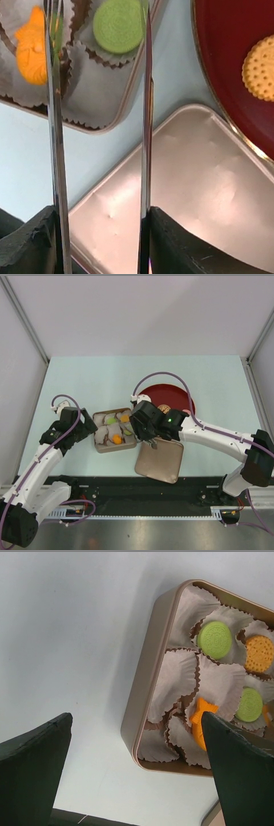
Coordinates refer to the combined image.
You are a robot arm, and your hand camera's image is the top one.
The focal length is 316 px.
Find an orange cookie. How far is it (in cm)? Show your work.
Location: (33, 47)
Endpoints: (29, 18), (32, 84)
Size in the image = √((32 - 29)² + (84 - 18)²) = 66 px
Real size ≈ 5.3 cm
Distance = focal length × real size / size in the image = 316 × 5.3 / 66 = 25.4 cm
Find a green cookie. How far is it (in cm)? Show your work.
Location: (117, 23)
Endpoints: (93, 23), (144, 26)
Size in the image = √((144 - 93)² + (26 - 23)²) = 51 px
Real size ≈ 4.0 cm
Distance = focal length × real size / size in the image = 316 × 4.0 / 51 = 24.8 cm
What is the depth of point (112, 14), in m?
0.243
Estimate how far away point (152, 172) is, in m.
0.281
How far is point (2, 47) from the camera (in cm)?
26.3
